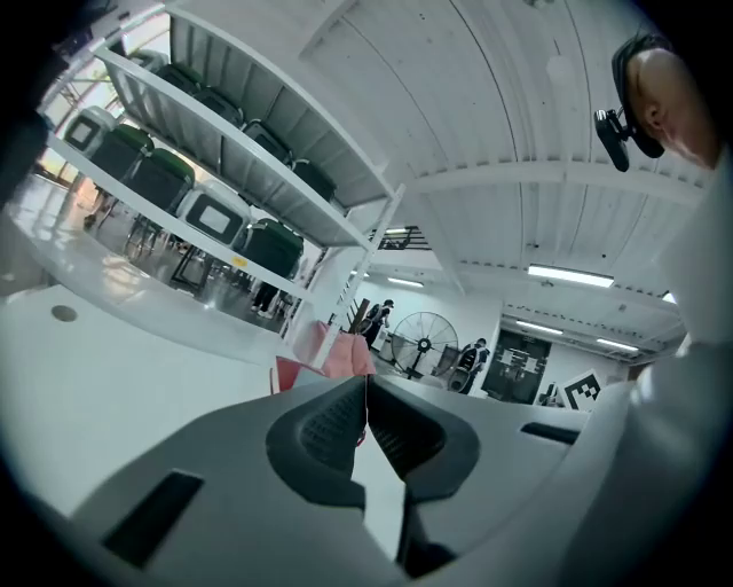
(1) distance from camera to point (474, 300)?
[A] 8.53 metres [B] 4.11 metres
Solution: B
(2) Between point (434, 323) and point (518, 247), how far is it?
[A] 1.91 metres [B] 2.98 metres [C] 0.79 metres [D] 1.23 metres
Solution: A
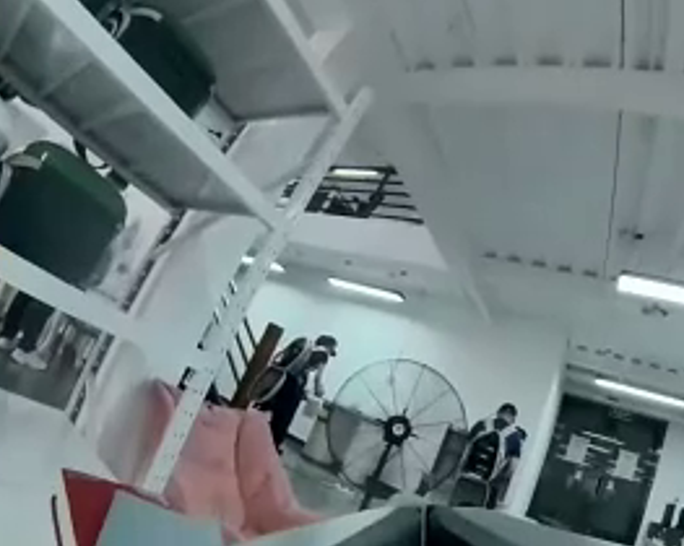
(3) distance from camera to point (599, 362)?
[A] 2.82 metres [B] 4.38 metres
Solution: B
(4) Between point (599, 362) and point (596, 282), how far is it?
[A] 0.74 metres [B] 1.18 metres [C] 1.88 metres [D] 3.01 metres
Solution: C
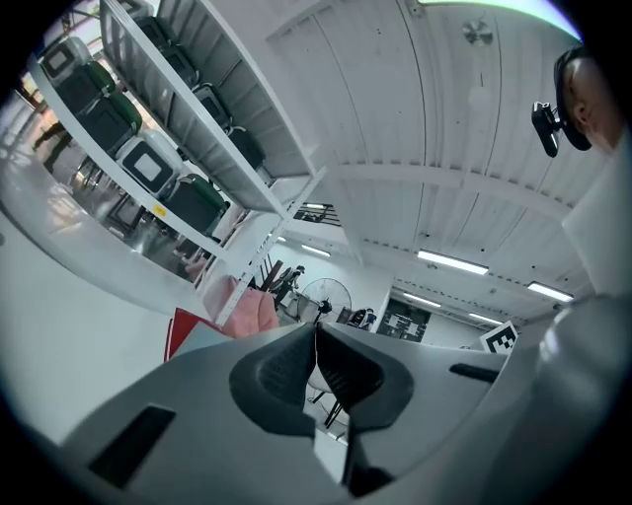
(5) distance from camera to point (333, 138)?
[A] 3.14 metres [B] 1.86 metres [C] 5.29 metres [D] 1.10 metres
Solution: B
(6) Between point (220, 200) and point (280, 121), how far is it?
[A] 1.23 metres [B] 0.66 metres
Solution: B
